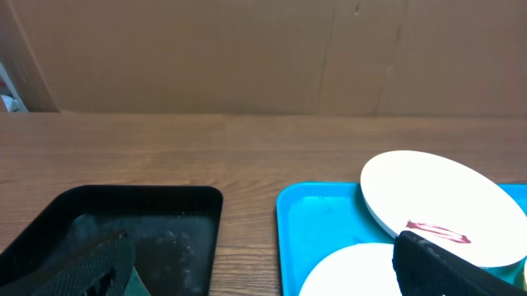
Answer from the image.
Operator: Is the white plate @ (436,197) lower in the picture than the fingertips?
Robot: no
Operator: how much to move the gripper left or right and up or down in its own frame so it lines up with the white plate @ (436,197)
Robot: right by 9.5 in and down by 5.9 in
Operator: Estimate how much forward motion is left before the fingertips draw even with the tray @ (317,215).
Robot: 7.8 in
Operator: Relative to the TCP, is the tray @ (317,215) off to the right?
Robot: yes
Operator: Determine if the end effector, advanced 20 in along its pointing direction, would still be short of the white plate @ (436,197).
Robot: no
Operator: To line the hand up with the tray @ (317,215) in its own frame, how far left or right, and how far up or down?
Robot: right by 2.7 in and down by 6.1 in
